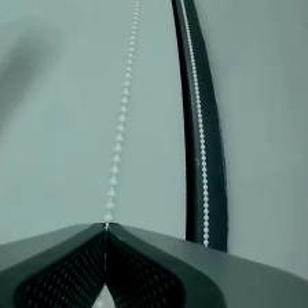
nearest to cam (the point at x=171, y=41|the point at x=289, y=22): point at x=289, y=22
depth to the point at x=14, y=163 (centimetres): 24
direct distance the point at x=289, y=22–the point at x=171, y=209 (centimetres): 22
sensor-to-point at x=187, y=186 distance (centimetres): 28
the point at x=261, y=31 to the point at x=14, y=163 straight line (centimetres): 32
the point at x=261, y=31 depth (from camera) (centimetres): 15
